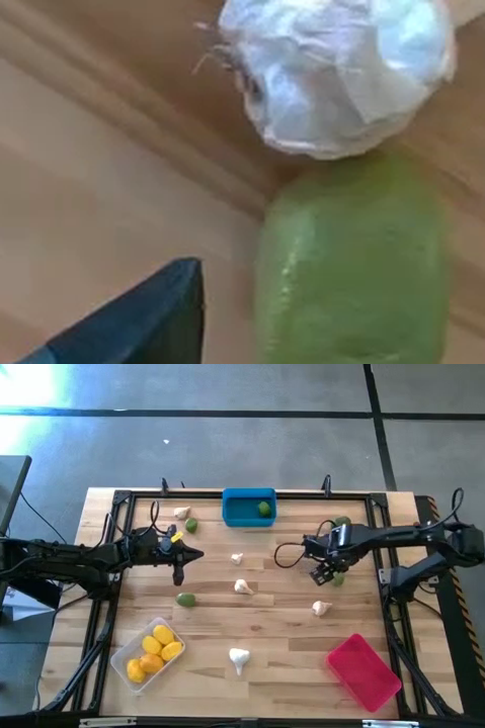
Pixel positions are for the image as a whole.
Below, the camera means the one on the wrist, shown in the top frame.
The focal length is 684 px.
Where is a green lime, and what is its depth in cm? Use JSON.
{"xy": [351, 295], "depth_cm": 12.9}
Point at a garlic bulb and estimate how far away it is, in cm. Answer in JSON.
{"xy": [351, 32], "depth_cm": 11.0}
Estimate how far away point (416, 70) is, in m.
0.112
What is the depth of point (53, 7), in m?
0.139
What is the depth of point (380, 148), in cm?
15.7
